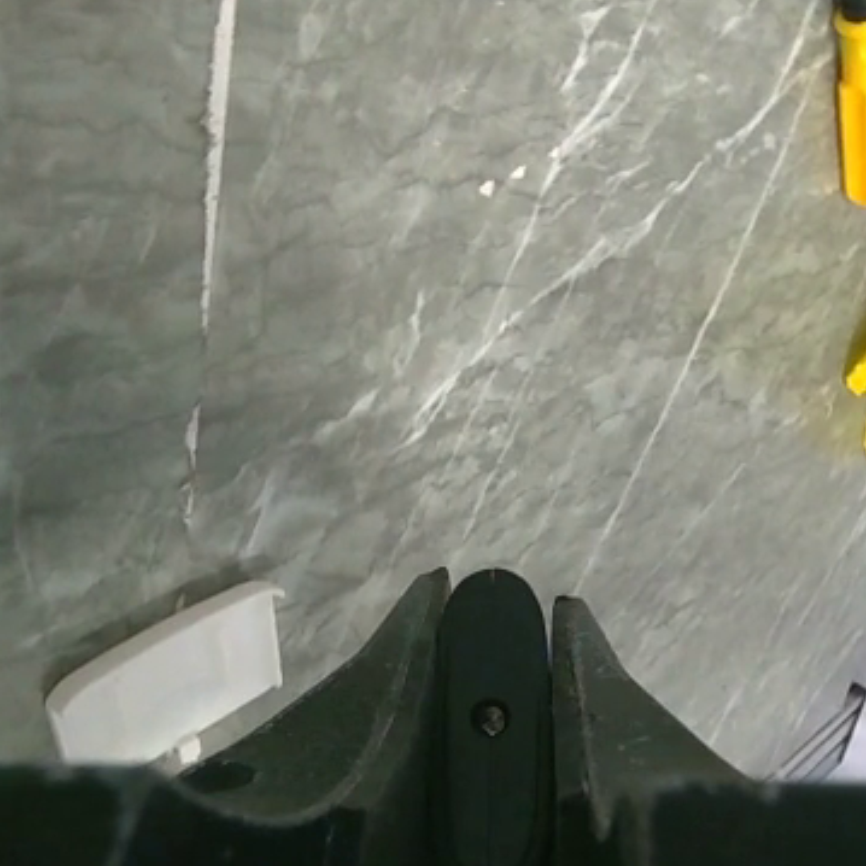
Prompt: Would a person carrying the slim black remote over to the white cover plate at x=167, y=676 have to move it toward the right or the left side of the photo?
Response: left

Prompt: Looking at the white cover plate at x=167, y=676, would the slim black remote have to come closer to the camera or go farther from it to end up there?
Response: farther

